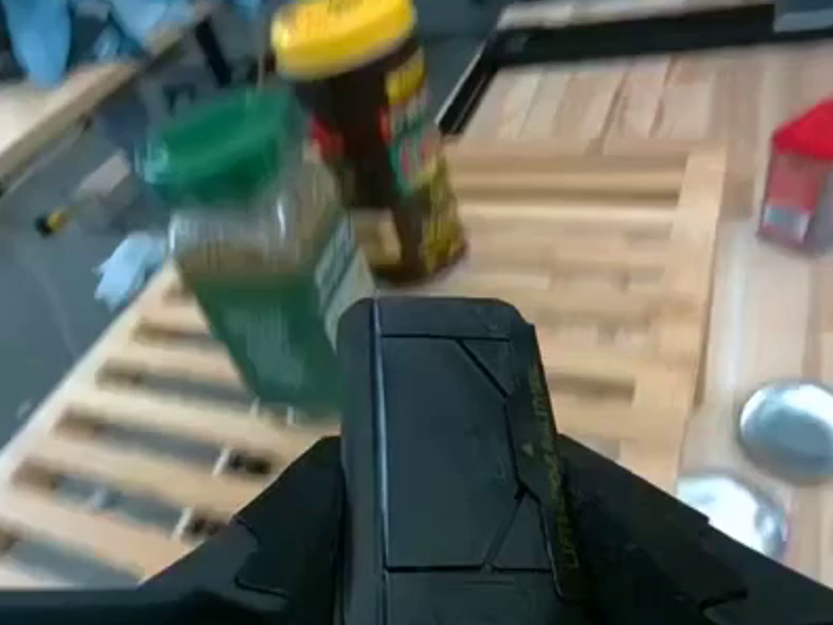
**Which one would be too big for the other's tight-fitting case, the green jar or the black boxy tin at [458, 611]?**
the green jar

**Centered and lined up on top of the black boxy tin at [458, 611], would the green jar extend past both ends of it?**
yes

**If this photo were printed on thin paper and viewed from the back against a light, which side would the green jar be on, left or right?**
right

